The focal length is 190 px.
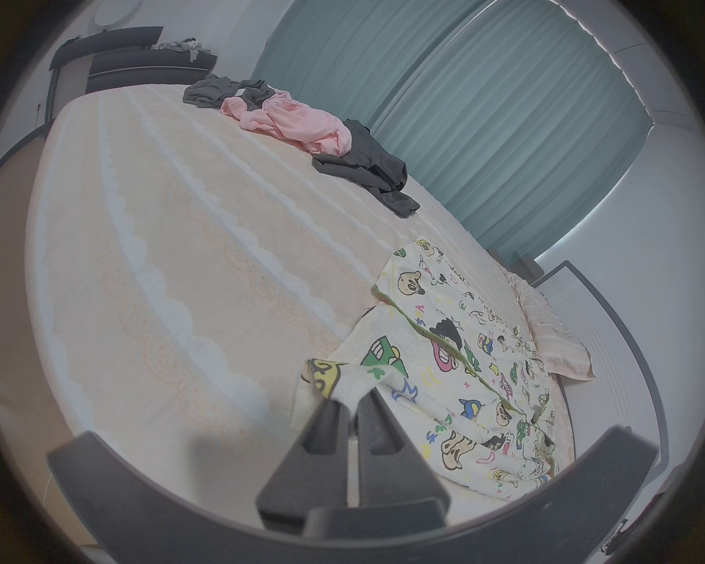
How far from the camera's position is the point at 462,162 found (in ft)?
3.746

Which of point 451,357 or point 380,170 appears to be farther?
point 380,170

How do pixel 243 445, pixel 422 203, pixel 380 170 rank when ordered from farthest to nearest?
1. pixel 422 203
2. pixel 380 170
3. pixel 243 445

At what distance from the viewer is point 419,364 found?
15.5 centimetres

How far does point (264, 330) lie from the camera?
107 mm

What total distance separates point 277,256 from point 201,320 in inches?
3.01

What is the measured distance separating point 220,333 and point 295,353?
4.5 cm

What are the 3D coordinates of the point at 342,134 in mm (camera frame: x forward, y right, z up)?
(337, -20, 309)

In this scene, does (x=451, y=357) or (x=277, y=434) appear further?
(x=451, y=357)

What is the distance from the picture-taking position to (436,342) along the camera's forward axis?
18.2 centimetres

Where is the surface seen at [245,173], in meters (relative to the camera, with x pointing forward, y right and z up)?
(0.189, -0.126, 0.129)

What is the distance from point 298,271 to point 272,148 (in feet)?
0.869

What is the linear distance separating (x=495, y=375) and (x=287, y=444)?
0.281 meters

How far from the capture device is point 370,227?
0.271 metres

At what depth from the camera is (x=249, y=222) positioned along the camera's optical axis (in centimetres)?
15.0

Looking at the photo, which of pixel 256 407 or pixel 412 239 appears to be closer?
pixel 256 407

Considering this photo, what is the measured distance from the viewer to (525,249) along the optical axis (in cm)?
127.3

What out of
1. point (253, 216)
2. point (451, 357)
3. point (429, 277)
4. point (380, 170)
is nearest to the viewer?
point (253, 216)

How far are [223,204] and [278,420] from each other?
0.570 ft

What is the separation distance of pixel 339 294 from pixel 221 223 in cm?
11.5

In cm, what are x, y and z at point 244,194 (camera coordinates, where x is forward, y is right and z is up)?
(16.7, -10.9, 8.8)

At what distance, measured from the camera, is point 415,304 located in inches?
8.07

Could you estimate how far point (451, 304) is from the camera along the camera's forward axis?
0.265 metres
